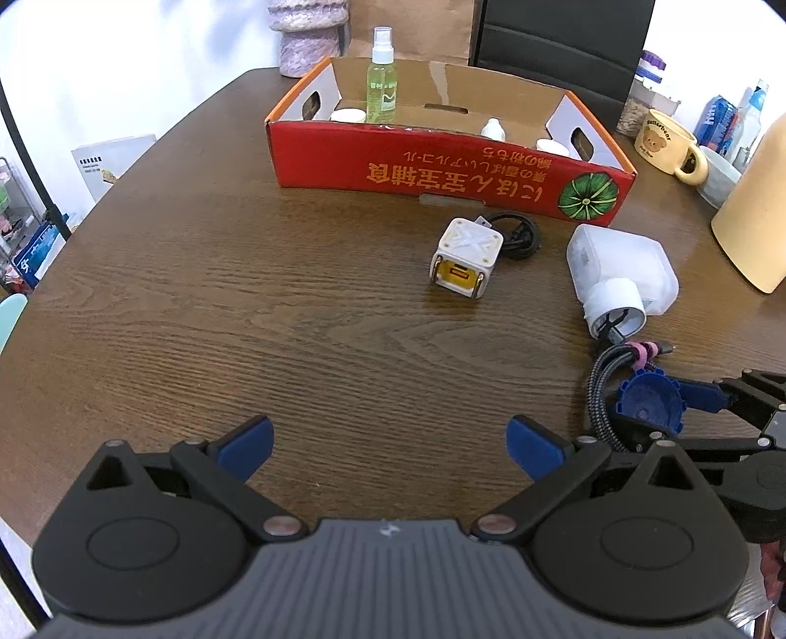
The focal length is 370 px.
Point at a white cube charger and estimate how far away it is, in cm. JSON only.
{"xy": [467, 258], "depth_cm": 22.9}
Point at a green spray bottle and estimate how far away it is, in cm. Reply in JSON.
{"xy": [382, 83], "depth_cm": 32.2}
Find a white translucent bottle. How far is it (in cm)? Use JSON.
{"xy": [619, 275], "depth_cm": 22.6}
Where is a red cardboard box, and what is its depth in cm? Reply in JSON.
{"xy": [442, 172], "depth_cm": 28.8}
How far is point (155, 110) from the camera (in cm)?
66.4
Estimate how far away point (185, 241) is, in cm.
27.6
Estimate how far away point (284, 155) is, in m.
0.28
